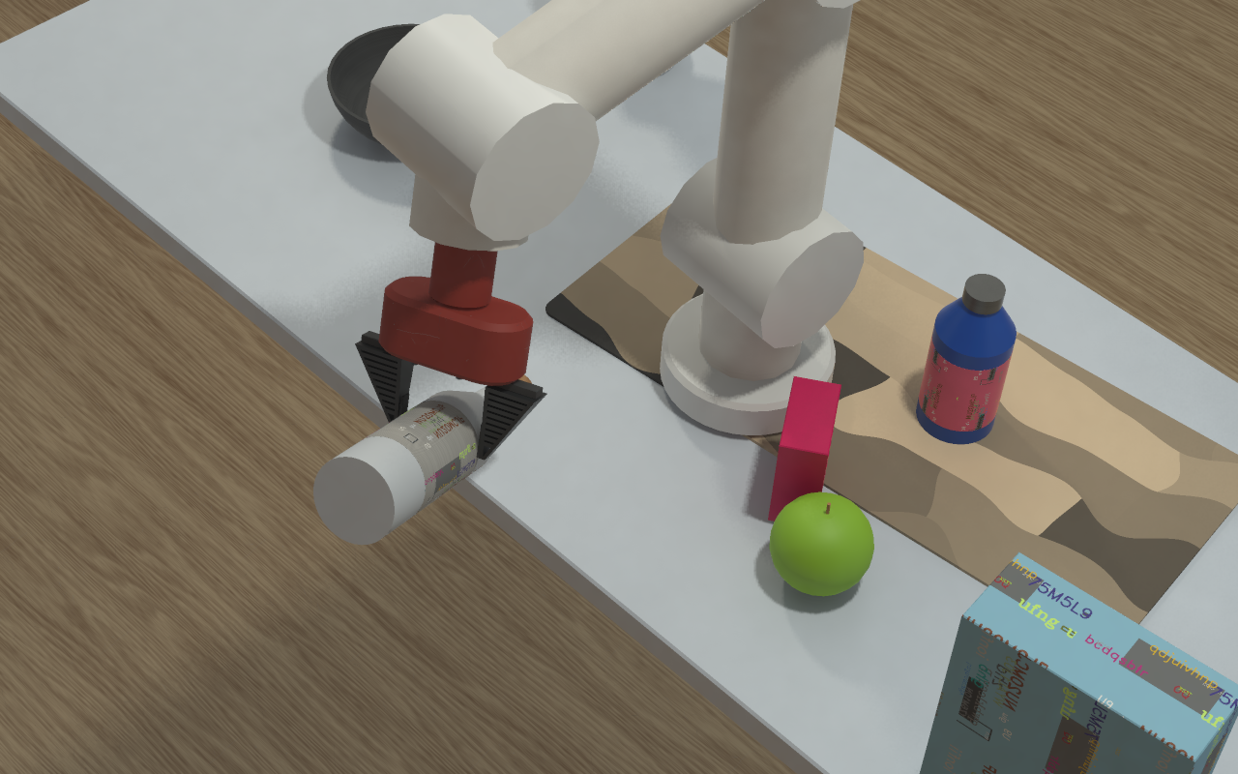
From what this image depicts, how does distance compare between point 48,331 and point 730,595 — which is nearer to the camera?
point 730,595

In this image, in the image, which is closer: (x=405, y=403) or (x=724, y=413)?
(x=405, y=403)

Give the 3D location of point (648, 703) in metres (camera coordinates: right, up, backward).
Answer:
(0.034, -0.363, -2.464)

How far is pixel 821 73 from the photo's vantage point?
1.435m

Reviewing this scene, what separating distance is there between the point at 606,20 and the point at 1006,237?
23.64 inches

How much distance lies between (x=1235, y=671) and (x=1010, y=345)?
28.4 cm

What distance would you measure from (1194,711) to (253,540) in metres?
1.573

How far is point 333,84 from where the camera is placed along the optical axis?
1.856m

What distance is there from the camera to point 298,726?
7.941 ft

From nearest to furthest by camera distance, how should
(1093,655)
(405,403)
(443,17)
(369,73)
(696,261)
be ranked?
(1093,655) → (443,17) → (405,403) → (696,261) → (369,73)

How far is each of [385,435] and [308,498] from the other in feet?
4.193

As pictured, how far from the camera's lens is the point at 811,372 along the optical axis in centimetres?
165.3

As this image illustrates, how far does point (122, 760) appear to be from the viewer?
2.378 m

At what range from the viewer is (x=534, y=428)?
1651 millimetres

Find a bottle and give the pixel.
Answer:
[401,467]

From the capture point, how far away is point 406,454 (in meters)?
1.387

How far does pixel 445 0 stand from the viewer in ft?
6.617

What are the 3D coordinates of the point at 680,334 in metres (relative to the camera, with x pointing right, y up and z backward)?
(0.048, 0.041, -1.674)
